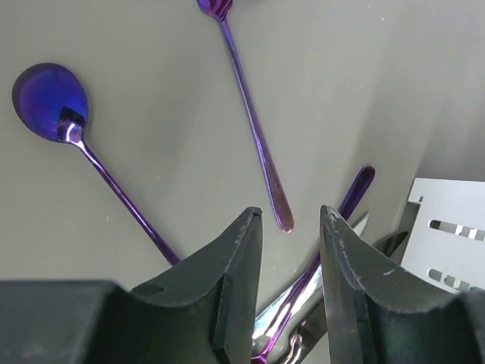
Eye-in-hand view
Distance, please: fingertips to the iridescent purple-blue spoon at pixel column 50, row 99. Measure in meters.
Approx. 0.181 m
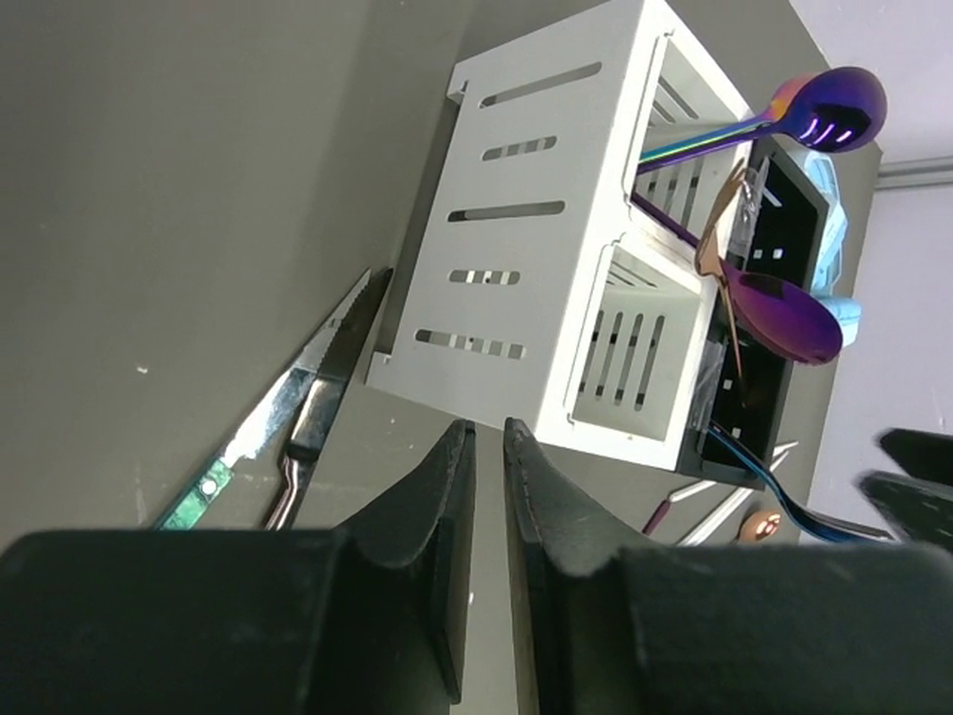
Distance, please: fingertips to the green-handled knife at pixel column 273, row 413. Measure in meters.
Approx. 0.170 m
